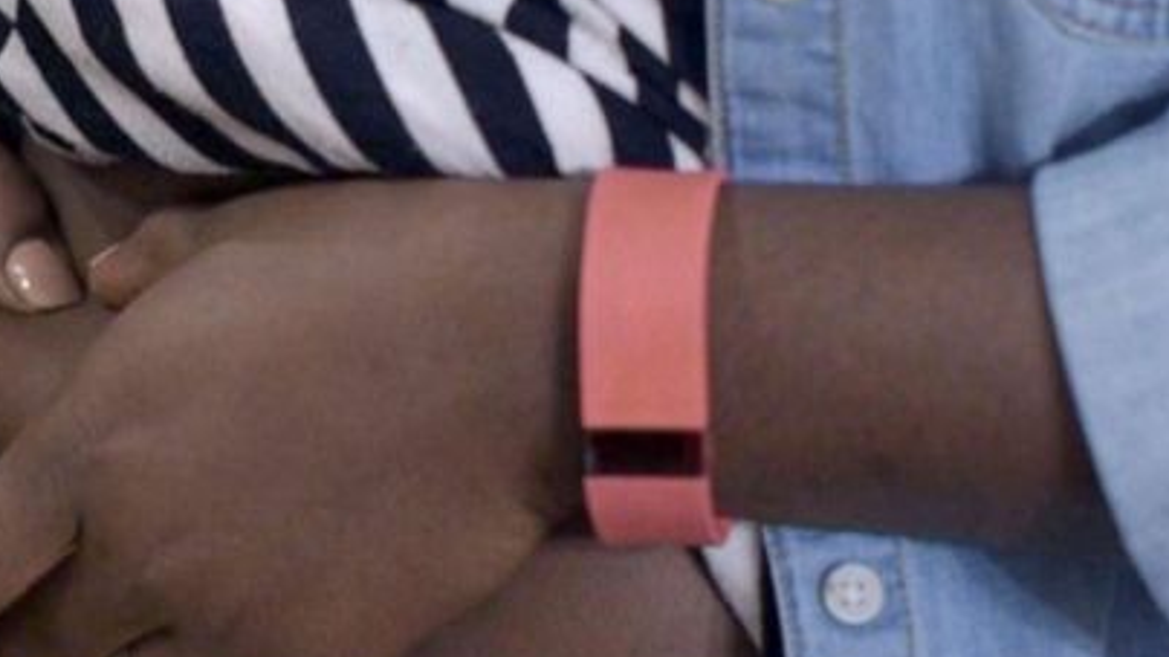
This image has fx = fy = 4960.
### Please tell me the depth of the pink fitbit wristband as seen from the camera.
Roughly 79.0 cm.

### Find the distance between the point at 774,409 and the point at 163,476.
About 10.5 cm.

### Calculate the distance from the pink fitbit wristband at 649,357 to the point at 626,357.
Best guess: 0.4 cm.

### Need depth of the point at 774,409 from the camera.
79.3 cm.

